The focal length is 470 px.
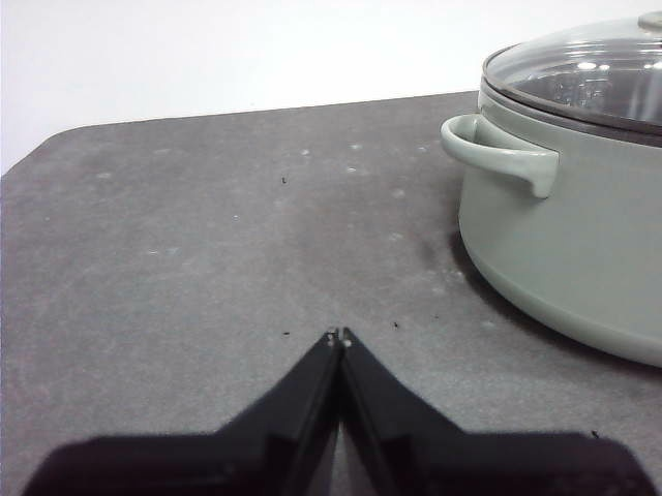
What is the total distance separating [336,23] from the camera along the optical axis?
0.709 m

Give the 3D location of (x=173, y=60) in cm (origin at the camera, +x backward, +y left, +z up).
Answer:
(-70.7, 24.8, 28.2)

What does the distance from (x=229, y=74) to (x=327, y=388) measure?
2.345 feet

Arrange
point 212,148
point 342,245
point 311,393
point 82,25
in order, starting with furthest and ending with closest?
point 82,25, point 212,148, point 342,245, point 311,393

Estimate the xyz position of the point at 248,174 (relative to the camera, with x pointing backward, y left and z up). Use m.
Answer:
(-0.539, 0.103, 0.086)

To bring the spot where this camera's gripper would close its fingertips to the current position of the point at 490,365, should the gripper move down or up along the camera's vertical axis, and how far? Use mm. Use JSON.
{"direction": "down", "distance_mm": 42}

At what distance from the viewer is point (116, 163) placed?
59.7 cm

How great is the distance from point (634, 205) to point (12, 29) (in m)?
0.795

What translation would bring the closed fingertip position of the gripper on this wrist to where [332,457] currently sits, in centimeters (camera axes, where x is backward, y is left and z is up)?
(1.3, 0.1, -2.6)

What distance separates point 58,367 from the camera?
297mm

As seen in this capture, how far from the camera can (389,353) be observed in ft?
0.952

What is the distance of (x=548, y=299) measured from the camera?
0.863 ft

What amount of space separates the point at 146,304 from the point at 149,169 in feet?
0.913

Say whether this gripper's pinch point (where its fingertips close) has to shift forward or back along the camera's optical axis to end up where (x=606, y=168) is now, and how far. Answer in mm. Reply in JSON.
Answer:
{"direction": "forward", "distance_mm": 81}

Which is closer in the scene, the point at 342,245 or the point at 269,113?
the point at 342,245

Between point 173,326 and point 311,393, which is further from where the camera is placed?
point 173,326

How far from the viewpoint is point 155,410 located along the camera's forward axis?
0.866ft

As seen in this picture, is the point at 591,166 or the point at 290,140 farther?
the point at 290,140

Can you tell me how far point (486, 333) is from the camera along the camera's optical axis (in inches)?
11.77

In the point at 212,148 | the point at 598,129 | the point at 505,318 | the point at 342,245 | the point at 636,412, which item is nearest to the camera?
the point at 598,129

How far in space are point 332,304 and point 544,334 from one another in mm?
139

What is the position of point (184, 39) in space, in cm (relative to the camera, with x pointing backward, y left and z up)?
(-69.5, 22.6, 30.8)

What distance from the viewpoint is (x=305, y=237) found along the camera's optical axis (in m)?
0.414

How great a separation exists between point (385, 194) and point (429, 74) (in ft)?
1.268

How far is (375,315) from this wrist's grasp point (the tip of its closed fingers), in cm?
19.0

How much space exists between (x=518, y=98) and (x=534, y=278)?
0.324 ft

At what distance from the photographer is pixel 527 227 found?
25.7 cm
